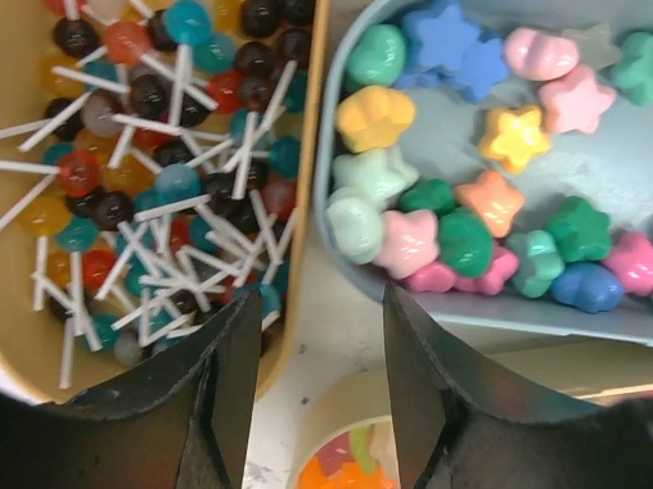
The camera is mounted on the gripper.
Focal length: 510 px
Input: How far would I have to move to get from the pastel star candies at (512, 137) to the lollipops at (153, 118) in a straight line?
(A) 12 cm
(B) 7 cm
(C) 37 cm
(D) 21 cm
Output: (A) 12 cm
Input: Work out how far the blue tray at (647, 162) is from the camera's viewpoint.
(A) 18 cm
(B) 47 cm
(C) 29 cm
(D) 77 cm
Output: (A) 18 cm
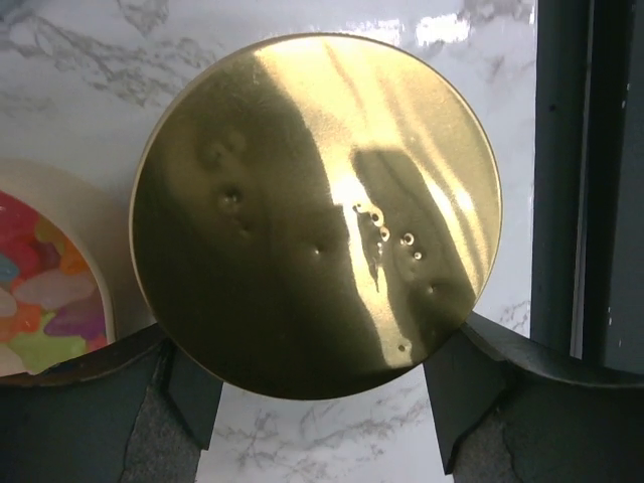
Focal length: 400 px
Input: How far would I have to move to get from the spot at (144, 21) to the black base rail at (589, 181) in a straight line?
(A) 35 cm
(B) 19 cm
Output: (B) 19 cm
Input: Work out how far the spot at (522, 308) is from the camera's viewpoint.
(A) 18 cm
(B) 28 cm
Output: (A) 18 cm
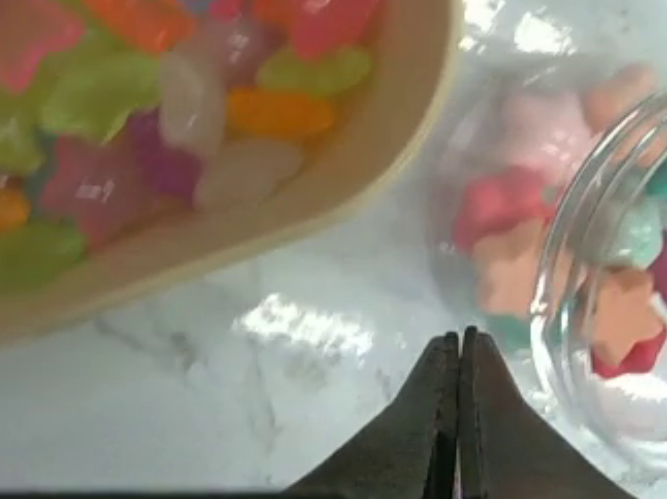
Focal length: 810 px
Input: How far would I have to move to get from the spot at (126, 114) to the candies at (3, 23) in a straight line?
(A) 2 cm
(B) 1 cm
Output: (A) 2 cm
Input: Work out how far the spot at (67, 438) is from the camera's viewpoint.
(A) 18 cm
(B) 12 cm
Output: (A) 18 cm
